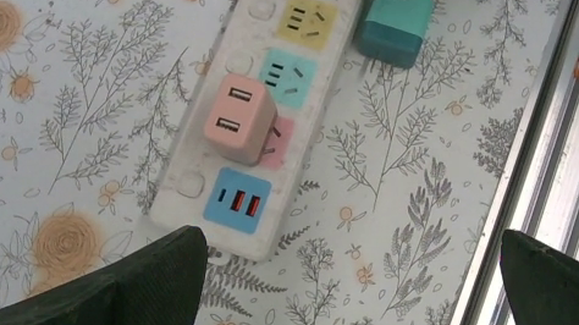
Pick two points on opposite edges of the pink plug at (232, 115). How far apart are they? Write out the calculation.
True size ≈ 3.6 cm
Opposite edges: (212, 107), (269, 130)
Apparent size = √((269 − 212)² + (130 − 107)²) = 61 px
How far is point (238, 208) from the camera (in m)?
0.294
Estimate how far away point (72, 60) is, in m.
0.342
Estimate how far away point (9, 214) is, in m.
0.321
